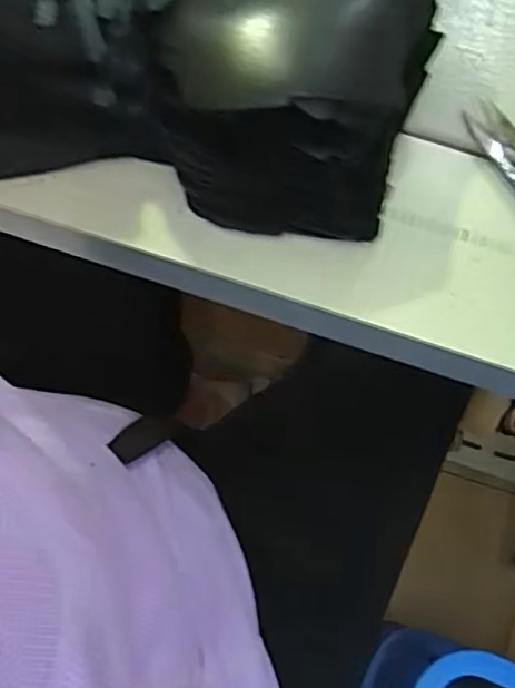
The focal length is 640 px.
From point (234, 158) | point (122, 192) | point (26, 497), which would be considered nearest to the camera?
point (26, 497)

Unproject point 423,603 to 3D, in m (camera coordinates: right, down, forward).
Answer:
(0.254, 0.397, 0.914)

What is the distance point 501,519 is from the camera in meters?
0.97

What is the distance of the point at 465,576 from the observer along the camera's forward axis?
36.95 inches

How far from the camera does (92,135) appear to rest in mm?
376

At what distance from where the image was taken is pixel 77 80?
1.100 ft

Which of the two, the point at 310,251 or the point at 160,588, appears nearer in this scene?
the point at 160,588

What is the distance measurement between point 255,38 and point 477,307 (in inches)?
6.37

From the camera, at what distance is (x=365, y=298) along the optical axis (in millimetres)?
343

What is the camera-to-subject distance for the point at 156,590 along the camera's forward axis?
292 mm

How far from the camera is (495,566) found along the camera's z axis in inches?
37.37

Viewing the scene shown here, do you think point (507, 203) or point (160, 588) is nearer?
point (160, 588)

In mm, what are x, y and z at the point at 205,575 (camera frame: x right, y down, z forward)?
(-30, 131, 351)

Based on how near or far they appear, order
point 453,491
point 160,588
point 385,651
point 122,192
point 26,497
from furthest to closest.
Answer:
point 453,491
point 385,651
point 122,192
point 160,588
point 26,497

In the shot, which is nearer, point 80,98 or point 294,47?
point 294,47

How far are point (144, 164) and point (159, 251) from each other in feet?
0.17

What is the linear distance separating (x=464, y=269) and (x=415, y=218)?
3.9 centimetres

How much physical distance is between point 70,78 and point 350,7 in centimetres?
13.2

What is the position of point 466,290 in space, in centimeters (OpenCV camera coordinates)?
(11.1, -2.7, 34.0)

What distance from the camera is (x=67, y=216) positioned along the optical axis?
37.5cm

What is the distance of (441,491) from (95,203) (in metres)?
0.77

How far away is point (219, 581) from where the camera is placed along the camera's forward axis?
359mm

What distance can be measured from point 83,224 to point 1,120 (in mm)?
71
